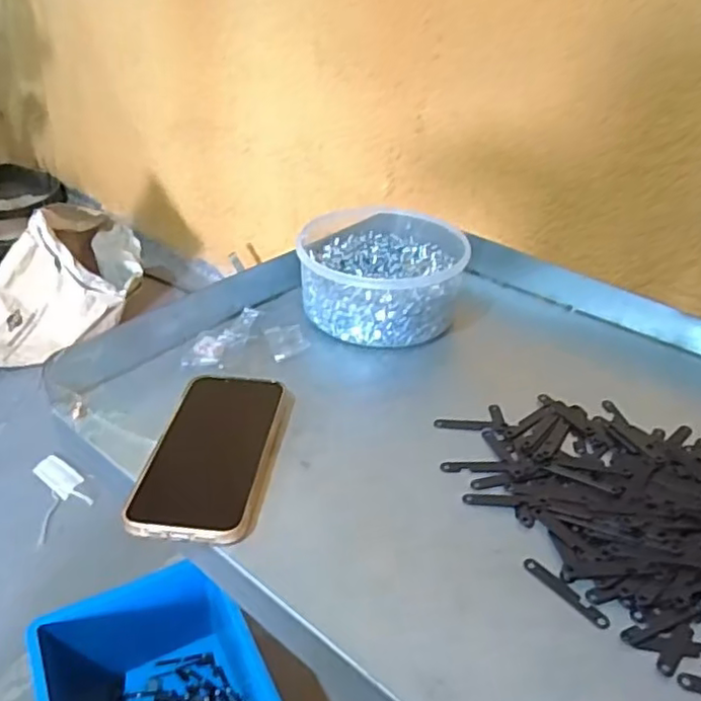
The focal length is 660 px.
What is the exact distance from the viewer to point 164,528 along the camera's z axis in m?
0.380

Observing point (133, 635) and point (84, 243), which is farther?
point (84, 243)

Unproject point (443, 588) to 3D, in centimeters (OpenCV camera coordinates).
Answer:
(5.1, 13.0, 36.3)

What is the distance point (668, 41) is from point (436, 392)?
968mm

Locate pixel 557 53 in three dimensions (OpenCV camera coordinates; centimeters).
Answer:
(39.9, -57.3, 127.6)

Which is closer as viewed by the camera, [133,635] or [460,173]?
[133,635]

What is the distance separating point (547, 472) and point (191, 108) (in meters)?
1.919

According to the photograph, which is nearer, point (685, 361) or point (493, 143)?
point (685, 361)

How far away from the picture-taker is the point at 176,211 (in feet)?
7.702

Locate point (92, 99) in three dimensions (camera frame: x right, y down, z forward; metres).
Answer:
(-0.949, -0.923, 2.436)

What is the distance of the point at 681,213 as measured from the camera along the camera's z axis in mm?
1226

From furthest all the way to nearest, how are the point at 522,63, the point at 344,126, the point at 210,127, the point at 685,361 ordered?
the point at 210,127 > the point at 344,126 > the point at 522,63 > the point at 685,361

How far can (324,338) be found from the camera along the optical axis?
0.571 meters

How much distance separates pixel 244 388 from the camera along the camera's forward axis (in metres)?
0.483

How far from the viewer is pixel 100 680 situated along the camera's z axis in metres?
1.130

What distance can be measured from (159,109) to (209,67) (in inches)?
12.61

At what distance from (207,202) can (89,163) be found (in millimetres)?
759

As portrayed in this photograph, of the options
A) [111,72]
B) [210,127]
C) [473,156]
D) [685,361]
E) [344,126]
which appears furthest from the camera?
[111,72]

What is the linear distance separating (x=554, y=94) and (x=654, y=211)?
0.305m

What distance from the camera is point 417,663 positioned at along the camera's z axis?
1.070 feet

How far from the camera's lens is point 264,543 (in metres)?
0.381

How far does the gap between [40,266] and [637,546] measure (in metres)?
1.783

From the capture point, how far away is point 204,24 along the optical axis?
73.89 inches
